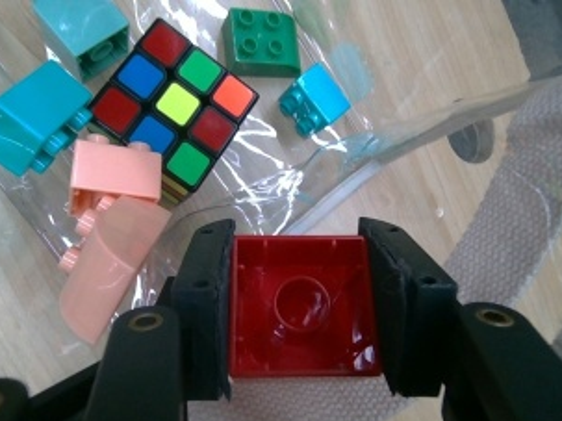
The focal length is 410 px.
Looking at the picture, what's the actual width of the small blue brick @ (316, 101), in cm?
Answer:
about 3.2 centimetres
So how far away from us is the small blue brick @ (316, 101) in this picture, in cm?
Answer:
about 22.6 centimetres
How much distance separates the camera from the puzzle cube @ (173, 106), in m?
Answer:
about 0.172 metres
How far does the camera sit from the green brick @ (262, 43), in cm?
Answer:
about 23.0 centimetres
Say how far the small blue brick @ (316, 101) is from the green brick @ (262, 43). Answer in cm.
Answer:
about 4.6 centimetres
